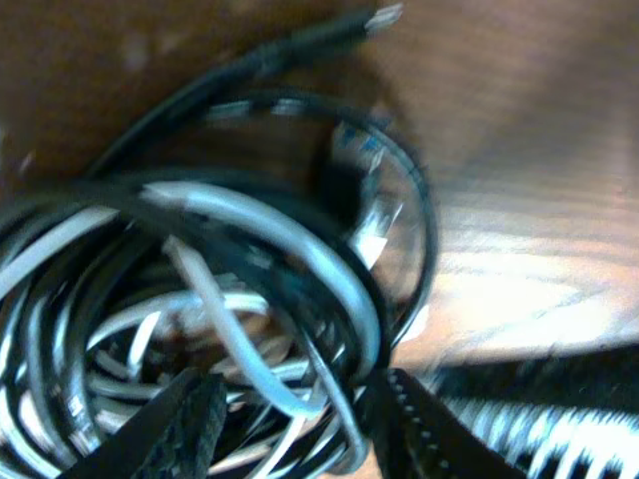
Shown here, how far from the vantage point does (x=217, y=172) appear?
8.8cm

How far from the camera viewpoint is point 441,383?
0.105 metres

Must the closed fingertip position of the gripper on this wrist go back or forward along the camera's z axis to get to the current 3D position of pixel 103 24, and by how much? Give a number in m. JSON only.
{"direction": "back", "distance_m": 0.019}

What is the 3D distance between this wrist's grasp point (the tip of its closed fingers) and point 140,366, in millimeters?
44

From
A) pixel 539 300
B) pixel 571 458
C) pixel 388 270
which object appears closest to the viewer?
pixel 571 458

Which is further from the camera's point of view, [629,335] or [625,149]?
[629,335]

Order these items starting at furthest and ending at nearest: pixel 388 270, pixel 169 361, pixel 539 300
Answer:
pixel 539 300, pixel 388 270, pixel 169 361

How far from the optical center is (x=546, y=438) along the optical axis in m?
0.096

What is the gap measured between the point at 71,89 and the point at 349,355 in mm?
83

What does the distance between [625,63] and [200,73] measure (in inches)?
5.05

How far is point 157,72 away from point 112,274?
4.3cm

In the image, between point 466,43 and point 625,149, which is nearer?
point 466,43

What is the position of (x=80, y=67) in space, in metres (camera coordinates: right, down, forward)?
(-0.045, -0.032, 0.078)

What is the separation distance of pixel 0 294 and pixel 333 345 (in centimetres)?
7.3

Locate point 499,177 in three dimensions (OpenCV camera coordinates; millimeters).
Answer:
(58, -20, 143)

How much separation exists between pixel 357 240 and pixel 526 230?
0.082m

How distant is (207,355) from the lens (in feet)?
0.418

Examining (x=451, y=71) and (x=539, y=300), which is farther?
(x=539, y=300)

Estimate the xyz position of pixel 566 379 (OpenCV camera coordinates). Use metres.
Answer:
(0.050, 0.029, 0.090)

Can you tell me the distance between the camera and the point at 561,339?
23.5cm

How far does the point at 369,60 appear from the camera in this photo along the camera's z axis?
0.334ft

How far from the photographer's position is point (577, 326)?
9.19 inches

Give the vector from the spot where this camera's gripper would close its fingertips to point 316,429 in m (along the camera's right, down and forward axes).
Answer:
(0.005, 0.020, 0.029)

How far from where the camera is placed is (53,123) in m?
0.082

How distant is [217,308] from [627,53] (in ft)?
0.463

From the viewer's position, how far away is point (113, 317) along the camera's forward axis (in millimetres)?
95

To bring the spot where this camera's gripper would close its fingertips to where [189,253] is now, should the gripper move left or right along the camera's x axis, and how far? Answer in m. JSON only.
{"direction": "left", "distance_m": 0.019}
